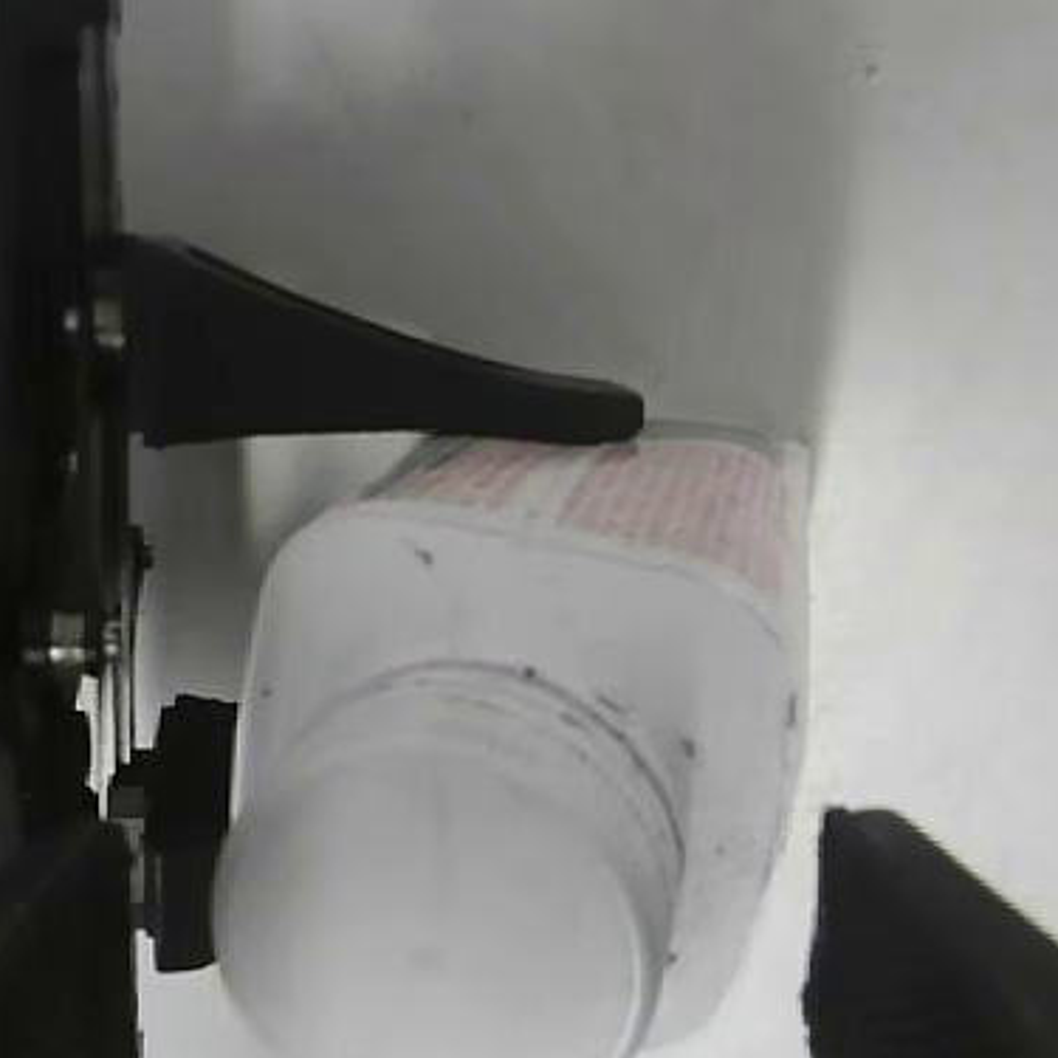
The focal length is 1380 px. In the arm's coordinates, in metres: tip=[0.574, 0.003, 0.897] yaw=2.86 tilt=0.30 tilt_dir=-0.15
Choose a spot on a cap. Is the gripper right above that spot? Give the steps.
Cap: pixel (441, 946)
Spot straight below the gripper: (475, 916)
Gap right in the picture ≈ 0.001 m
Gap up in the picture ≈ 0.008 m, after correcting for the viewing angle (in raw pixels, the point is below the landing spot)
Picture right, in the arm's axes = (cos(yaw), sin(yaw)) = (cos(2.86), sin(2.86)) = (-0.961, 0.278)
Picture up, in the arm's axes = (-sin(yaw), cos(yaw)) = (-0.278, -0.961)
Move = gap right × picture right + gap up × picture up = 0.001 × (-0.961, 0.278) + 0.008 × (-0.278, -0.961) = (-0.003, -0.007) m
Target = tip + move = (0.574, 0.003) + (-0.003, -0.007) = (0.571, -0.004) m
Length of the move = √((-0.003)² + (-0.007)²) = 0.008 m
Lined up (within 0.02 m)? 0.008 < 0.02, so yes
